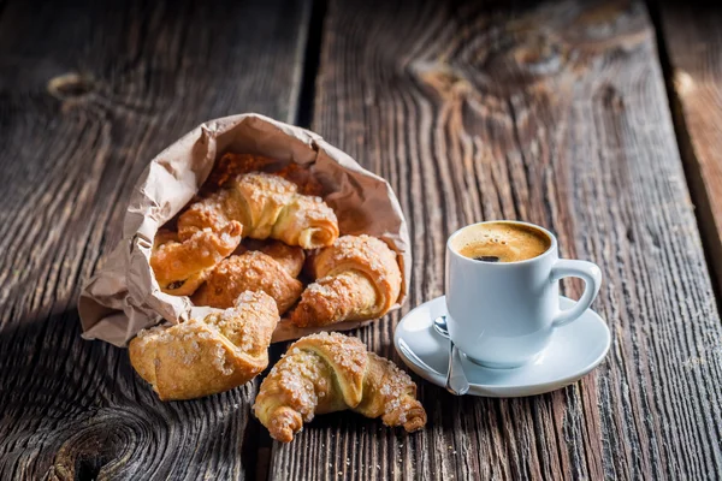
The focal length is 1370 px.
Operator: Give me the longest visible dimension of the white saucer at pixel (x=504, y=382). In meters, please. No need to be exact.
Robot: approximately 0.12 meters
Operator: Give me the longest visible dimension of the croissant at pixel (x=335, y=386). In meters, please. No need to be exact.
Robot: approximately 0.08 meters
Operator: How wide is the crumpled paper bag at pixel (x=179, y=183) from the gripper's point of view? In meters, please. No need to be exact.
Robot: approximately 0.19 meters
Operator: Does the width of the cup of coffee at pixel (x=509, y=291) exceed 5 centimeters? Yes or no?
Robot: yes
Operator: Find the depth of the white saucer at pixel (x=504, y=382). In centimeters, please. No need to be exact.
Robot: approximately 76 centimeters
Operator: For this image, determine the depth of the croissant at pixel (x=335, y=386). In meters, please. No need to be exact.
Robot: approximately 0.74 meters
